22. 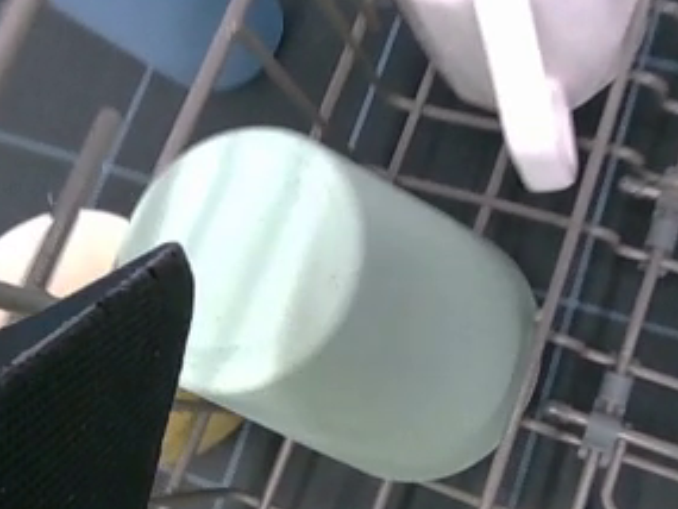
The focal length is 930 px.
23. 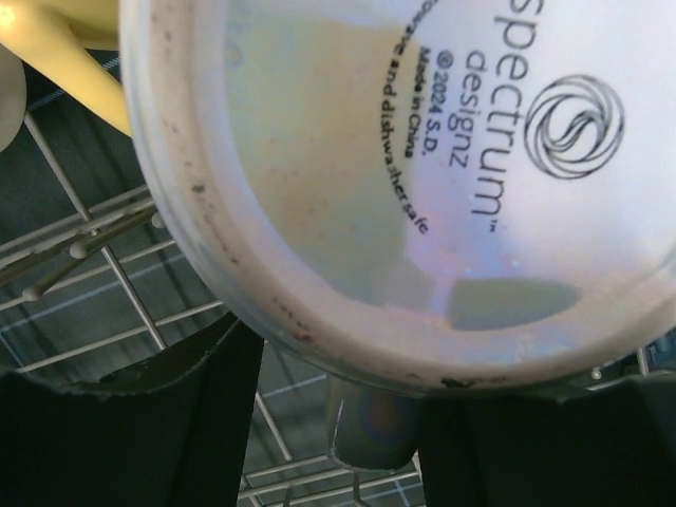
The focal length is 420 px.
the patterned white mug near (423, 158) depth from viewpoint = 2.3 inches
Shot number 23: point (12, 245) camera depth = 8.7 inches
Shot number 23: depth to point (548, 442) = 2.1 inches
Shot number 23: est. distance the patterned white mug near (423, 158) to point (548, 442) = 1.6 inches
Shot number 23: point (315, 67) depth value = 2.2 inches
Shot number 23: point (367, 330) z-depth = 2.5 inches
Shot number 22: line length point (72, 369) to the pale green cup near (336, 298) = 3.6 inches
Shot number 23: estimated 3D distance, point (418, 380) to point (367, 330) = 0.5 inches
